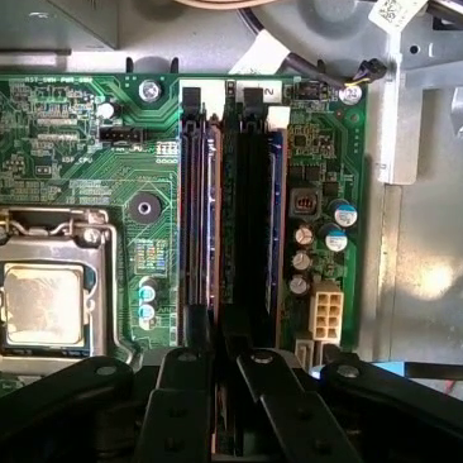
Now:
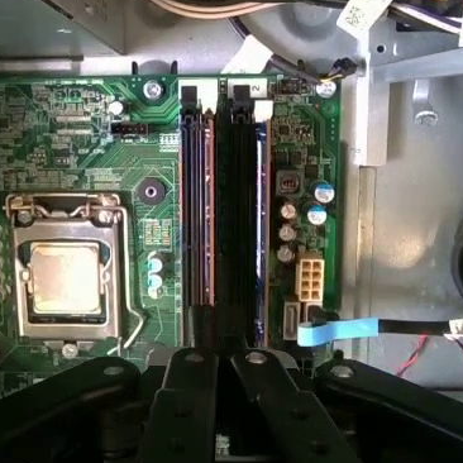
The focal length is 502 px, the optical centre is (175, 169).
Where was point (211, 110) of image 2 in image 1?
[217, 116]
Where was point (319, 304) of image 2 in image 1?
[336, 342]
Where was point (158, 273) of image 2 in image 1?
[151, 303]
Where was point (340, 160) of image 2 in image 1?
[364, 176]
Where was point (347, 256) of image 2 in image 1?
[367, 286]
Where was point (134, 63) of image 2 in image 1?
[129, 60]
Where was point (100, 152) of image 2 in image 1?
[87, 161]
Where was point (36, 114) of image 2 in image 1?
[14, 115]
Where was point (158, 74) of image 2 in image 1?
[156, 72]
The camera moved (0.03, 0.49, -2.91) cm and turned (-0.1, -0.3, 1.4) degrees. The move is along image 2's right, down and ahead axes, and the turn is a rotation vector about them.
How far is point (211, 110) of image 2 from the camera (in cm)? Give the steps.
Same point in image 1: (217, 116)
Lens distortion: small
Corrected for the turn = (217, 116) rotated by (0.1, 0.3, -1.4) degrees = (218, 114)
Parallax in x = 218 - 211 = 7 px, too small to triangulate
Depth by eye ~ 19.9 cm
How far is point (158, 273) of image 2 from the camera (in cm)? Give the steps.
Same point in image 1: (151, 303)
Lens distortion: small
Corrected for the turn = (151, 303) rotated by (0.1, 0.3, -1.4) degrees = (157, 303)
Parallax in y = 303 - 273 = 30 px
Pixels from centre = 303 - 169 = 134 px
Depth = (focal length * move down - pixels from centre * move ahead) / parallax = (502 * 0.49 - 134 * (-2.91)) / 30 = (245.98 - (-389.94)) / 30 = 635.92 / 30 = 21.2 cm
